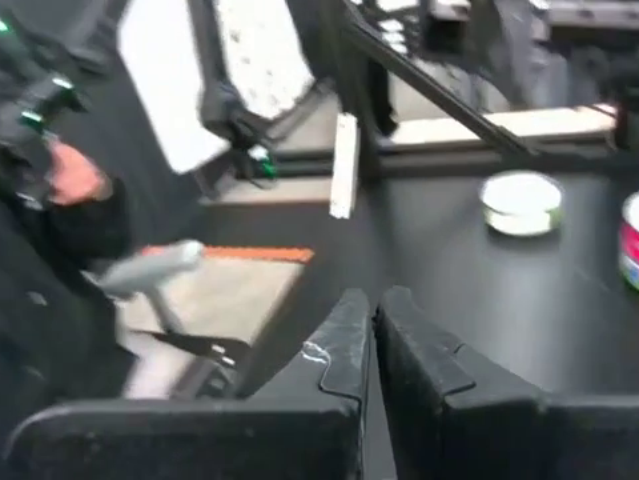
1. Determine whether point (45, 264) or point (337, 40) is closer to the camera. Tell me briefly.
Looking at point (45, 264) and point (337, 40), the camera sits closer to point (337, 40).
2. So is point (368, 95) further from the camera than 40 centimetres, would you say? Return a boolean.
true
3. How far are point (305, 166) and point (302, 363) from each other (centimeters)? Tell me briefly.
The distance separating point (305, 166) and point (302, 363) is roughly 75.3 centimetres.
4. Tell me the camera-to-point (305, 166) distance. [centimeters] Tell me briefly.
The distance from the camera to point (305, 166) is 80.7 centimetres.
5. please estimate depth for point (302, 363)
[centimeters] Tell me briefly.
Point (302, 363) is at a depth of 7.1 centimetres.
